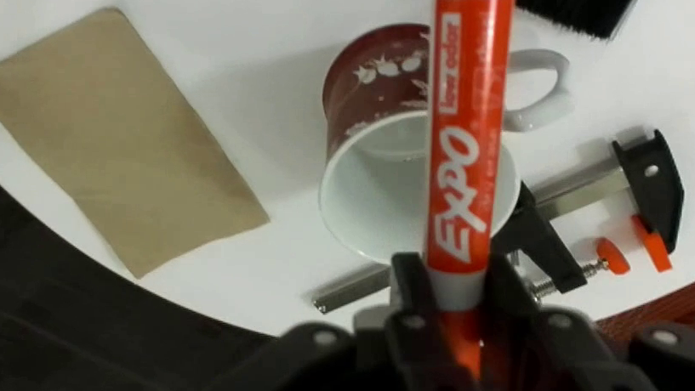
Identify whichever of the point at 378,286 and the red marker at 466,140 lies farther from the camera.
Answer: point at 378,286
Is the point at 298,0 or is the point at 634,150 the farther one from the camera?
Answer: point at 634,150
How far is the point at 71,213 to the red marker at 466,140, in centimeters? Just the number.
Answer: 34.4
